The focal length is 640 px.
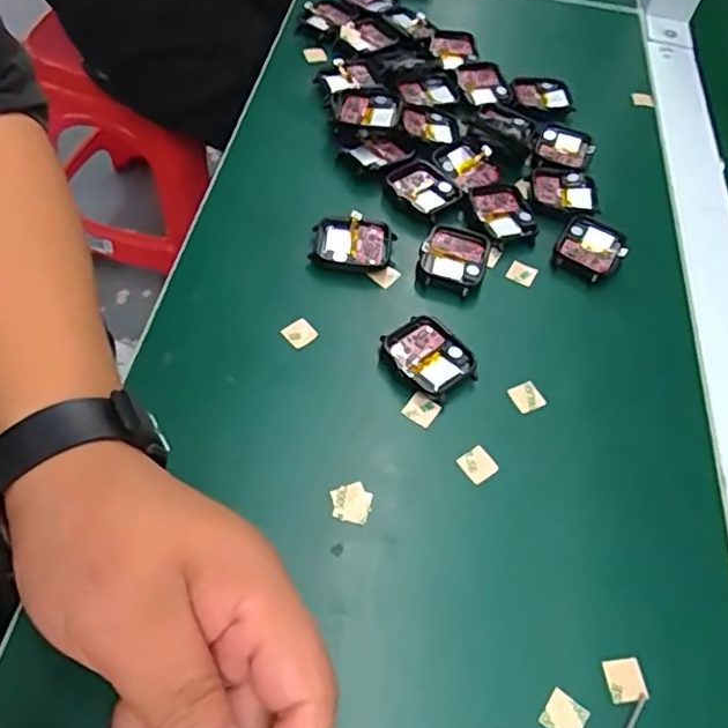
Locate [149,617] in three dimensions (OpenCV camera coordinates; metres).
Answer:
(-0.062, 0.073, 0.189)

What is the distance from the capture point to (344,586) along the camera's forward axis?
10.77 inches

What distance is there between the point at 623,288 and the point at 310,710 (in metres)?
0.293

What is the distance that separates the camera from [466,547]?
290 millimetres

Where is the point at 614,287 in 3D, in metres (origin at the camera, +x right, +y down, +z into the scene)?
(0.149, -0.046, 0.380)

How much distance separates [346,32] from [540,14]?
0.201 metres

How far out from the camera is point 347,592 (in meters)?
0.272

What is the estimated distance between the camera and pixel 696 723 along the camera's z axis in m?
0.256

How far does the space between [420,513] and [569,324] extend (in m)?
0.143

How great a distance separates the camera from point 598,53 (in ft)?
1.749

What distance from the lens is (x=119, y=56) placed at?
2.725 feet

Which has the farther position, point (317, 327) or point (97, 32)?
point (97, 32)

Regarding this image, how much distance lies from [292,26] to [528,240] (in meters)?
0.274

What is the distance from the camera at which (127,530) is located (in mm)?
200

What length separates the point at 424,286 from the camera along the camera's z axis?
1.203 ft

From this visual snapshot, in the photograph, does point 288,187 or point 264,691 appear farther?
point 288,187

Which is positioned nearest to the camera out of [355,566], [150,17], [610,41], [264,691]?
[264,691]

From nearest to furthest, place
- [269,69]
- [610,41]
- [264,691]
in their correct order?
[264,691] < [269,69] < [610,41]

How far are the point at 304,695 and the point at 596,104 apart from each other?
0.508m

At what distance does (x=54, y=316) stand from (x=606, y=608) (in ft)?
0.871

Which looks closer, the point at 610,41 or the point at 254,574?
the point at 254,574

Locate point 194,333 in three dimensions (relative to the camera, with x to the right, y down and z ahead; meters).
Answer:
(-0.088, -0.016, 0.337)

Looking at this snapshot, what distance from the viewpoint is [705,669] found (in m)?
0.269
